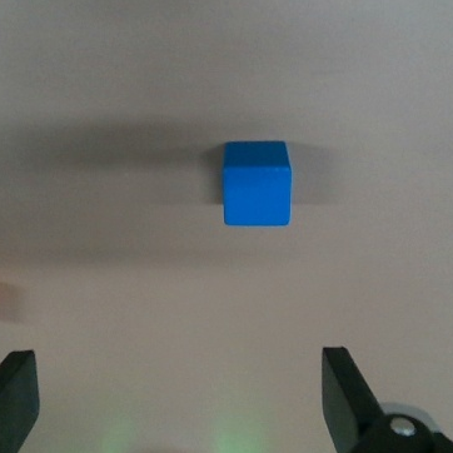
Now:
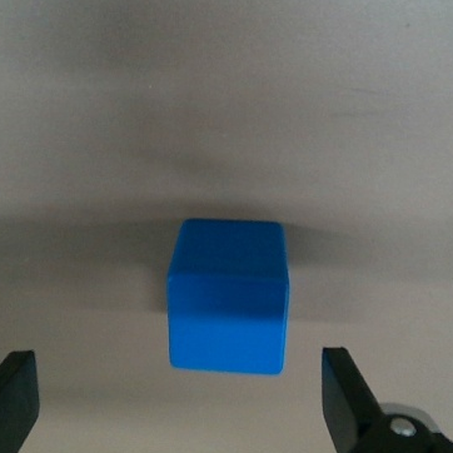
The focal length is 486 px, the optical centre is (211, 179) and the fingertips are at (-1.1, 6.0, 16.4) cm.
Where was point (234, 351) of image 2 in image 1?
[261, 211]
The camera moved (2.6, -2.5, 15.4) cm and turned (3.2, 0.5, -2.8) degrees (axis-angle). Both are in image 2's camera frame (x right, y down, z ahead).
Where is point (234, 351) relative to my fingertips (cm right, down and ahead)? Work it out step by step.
Same point in image 1: (261, 211)
Lens distortion: small
With the camera's turn undone = (261, 211) rotated by (-3.2, -0.5, 2.8) degrees = (255, 241)
Shift in y = 241 - 351 = -110 px
Pixels from centre = 241 - 179 = 62 px
Depth = (focal length * move down - pixels from centre * move ahead) / shift = (486 * (-2.5) - 62 * 15.4) / (-110) = (-1215 - 954.8) / (-110) = -2169.8 / (-110) = 19.7 cm
Right of the camera = (x - centre x) * depth / focal length = (234 - 211) * 19.7 / 486 = 0.9 cm
Down from the camera = (y - centre y) * depth / focal length = (351 - 179) * 19.7 / 486 = 7.0 cm
Offset = (right, down, depth) - fingertips = (0.9, 7.0, 19.7) - (-1.1, 6.0, 16.4) = (2.0, 1.0, 3.3) cm
Is that point where the fingertips would close? no
